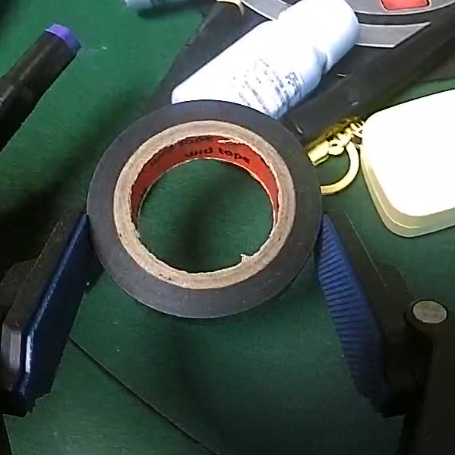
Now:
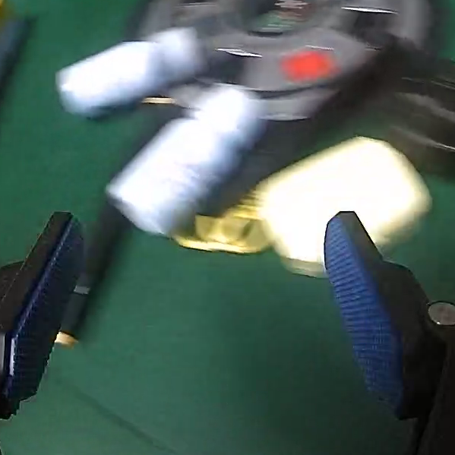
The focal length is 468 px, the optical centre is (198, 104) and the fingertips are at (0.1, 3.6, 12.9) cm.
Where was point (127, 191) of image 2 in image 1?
[191, 90]
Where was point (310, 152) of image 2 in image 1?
[405, 87]
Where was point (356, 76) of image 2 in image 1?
out of view
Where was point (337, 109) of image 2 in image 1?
[436, 47]
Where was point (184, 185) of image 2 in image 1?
[263, 95]
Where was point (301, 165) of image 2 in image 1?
[396, 99]
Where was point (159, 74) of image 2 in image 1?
out of view
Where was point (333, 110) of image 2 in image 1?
[431, 47]
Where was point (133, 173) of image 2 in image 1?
[199, 70]
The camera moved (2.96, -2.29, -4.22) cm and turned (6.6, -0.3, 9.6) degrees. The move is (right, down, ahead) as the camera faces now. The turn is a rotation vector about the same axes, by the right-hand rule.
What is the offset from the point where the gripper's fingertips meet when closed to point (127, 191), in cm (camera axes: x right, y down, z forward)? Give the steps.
In image 1: (191, 90)
Lens distortion: small
Corrected for the turn = (191, 90) rotated by (-6.6, 0.3, -9.6) degrees = (196, 145)
Shift in x = 196 − 127 = 69 px
Pixels from centre = 196 − 198 = -2 px
Depth = (focal length × move right − pixels from centre × move ahead) / shift = (468 × 2.96 − (-2) × (-4.22)) / 69 = (1385.28 − 8.44) / 69 = 1376.84 / 69 = 20.0 cm
Right of the camera = (x − centre x) × depth / focal length = (127 − 198) × 20.0 / 468 = -3.0 cm
Down from the camera = (y − centre y) × depth / focal length = (191 − 104) × 20.0 / 468 = 3.7 cm
From the fingertips = (right, down, depth) − fingertips = (-3.0, 3.7, 20.0) − (0.1, 3.6, 12.9) = (-3.1, 0.1, 7.1) cm
Between the fingers? no
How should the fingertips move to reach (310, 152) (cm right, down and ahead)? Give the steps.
In image 1: (405, 87)
Lens distortion: too large to triangulate
Estimated depth ≈ 21.3 cm
Right of the camera = (x − centre x) × depth / focal length = (310 − 198) × 21.3 / 468 = 5.1 cm
Down from the camera = (y − centre y) × depth / focal length = (152 − 104) × 21.3 / 468 = 2.2 cm
From the fingertips = (right, down, depth) − fingertips = (5.1, 2.2, 21.3) − (0.1, 3.6, 12.9) = (5.0, -1.4, 8.4) cm
Between the fingers? no
